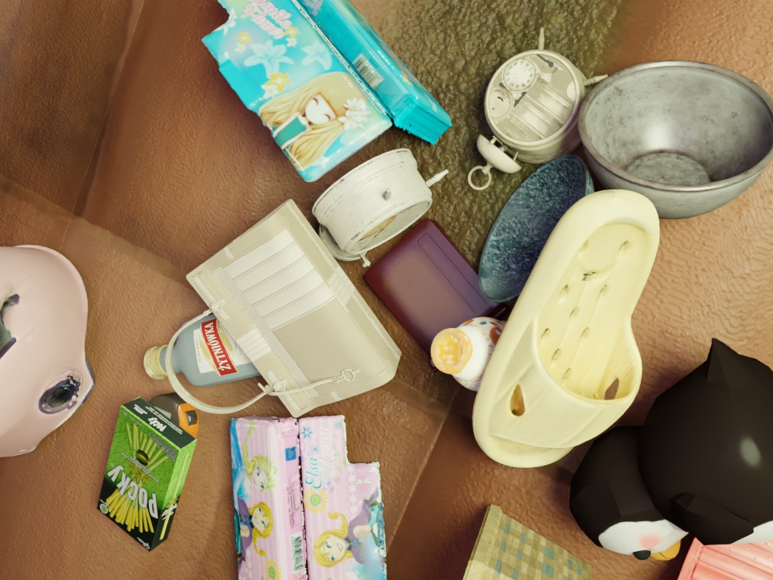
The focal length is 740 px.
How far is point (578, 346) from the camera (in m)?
0.513
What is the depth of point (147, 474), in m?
0.758
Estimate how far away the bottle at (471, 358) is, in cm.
61.6
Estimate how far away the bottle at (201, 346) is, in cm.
75.3
